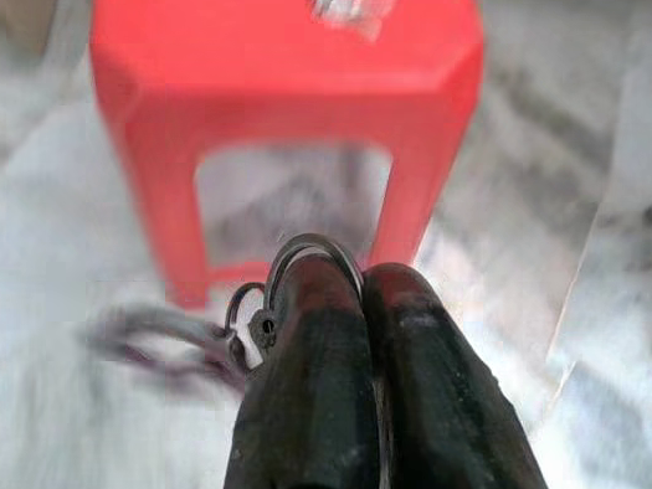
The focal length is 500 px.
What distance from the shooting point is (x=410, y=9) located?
351 millimetres

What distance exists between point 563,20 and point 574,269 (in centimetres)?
49.1

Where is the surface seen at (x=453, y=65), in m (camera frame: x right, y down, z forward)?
(0.086, -0.121, 0.341)

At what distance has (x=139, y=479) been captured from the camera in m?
0.632

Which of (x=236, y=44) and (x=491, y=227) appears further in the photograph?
(x=491, y=227)

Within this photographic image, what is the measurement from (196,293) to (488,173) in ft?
1.692

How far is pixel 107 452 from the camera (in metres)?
0.640

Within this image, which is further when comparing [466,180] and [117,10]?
[466,180]

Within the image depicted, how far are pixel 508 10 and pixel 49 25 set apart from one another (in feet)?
2.696

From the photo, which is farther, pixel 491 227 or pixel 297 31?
pixel 491 227

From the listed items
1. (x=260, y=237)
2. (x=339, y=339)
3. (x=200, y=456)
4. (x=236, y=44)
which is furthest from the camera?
(x=260, y=237)

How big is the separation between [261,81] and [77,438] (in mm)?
556

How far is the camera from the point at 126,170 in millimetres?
394

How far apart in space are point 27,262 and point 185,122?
1.740 ft

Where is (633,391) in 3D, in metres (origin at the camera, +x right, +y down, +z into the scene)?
(0.451, 0.216, 0.733)

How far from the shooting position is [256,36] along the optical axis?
1.095ft

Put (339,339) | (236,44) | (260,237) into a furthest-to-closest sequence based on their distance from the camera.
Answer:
1. (260,237)
2. (236,44)
3. (339,339)

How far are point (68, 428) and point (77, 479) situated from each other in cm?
6.5

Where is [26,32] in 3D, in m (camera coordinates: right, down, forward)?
(-0.481, -0.340, 0.808)

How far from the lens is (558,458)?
690 mm

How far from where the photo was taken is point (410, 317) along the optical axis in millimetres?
69

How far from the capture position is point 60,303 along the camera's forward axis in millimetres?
703

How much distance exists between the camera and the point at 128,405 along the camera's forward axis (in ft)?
2.170
